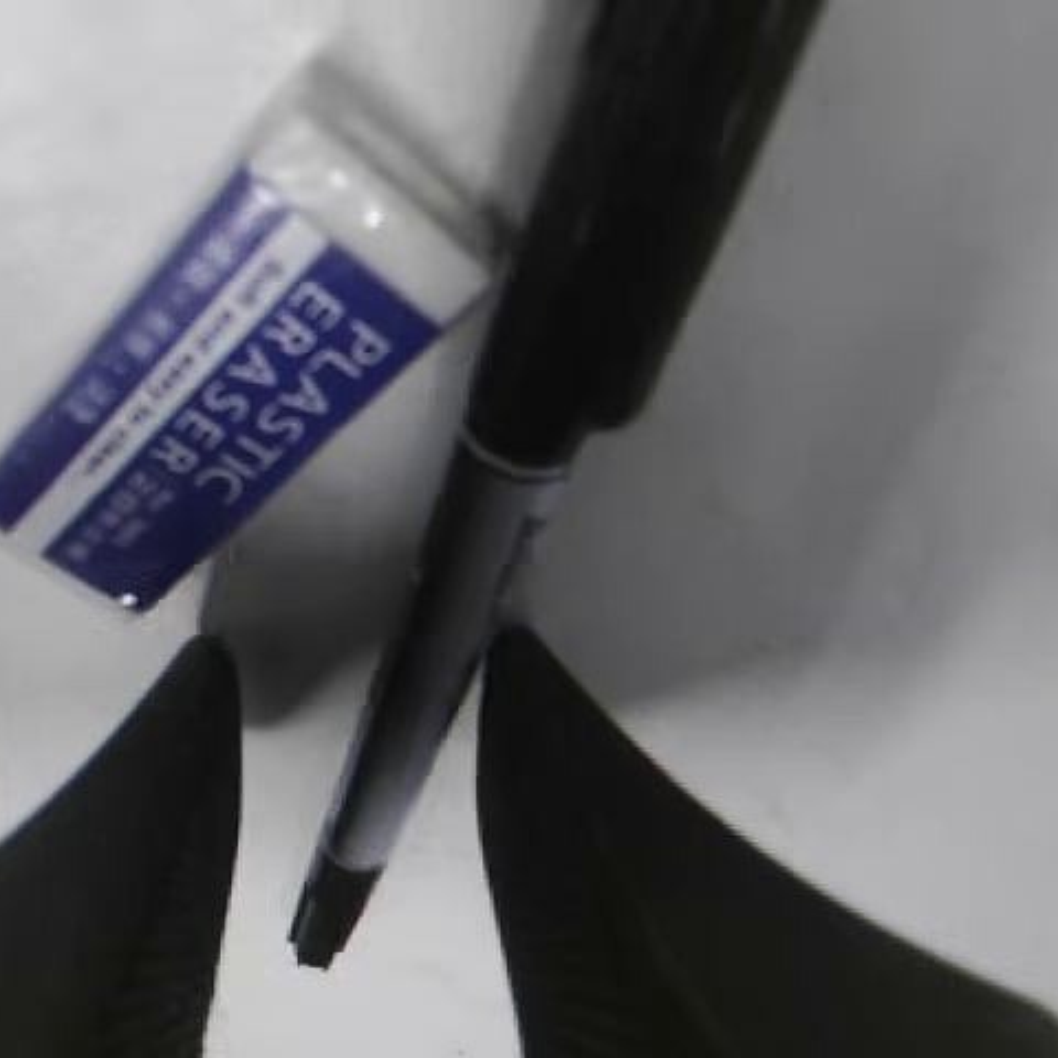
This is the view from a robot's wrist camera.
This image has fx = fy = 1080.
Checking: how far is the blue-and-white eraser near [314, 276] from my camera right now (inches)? The blue-and-white eraser near [314, 276] sits about 3.3 in away.
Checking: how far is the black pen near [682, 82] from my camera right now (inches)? The black pen near [682, 82] sits about 2.9 in away.
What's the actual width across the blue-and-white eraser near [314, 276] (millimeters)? Maybe 20 mm.
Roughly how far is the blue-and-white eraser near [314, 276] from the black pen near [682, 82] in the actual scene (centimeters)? Roughly 3.0 cm in a straight line.
